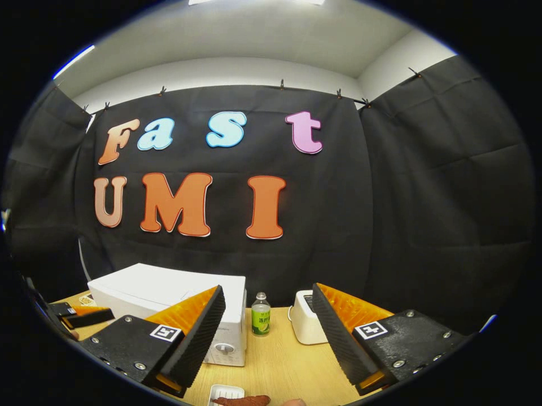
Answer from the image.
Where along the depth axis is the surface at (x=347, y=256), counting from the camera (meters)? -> 0.788 m
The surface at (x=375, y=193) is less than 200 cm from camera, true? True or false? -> true
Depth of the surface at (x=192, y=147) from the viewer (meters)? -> 0.760 m
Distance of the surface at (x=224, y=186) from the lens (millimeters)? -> 754 mm
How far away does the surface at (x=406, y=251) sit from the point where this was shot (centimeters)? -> 61.1 cm
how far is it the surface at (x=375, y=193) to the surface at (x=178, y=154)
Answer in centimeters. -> 102.5 cm
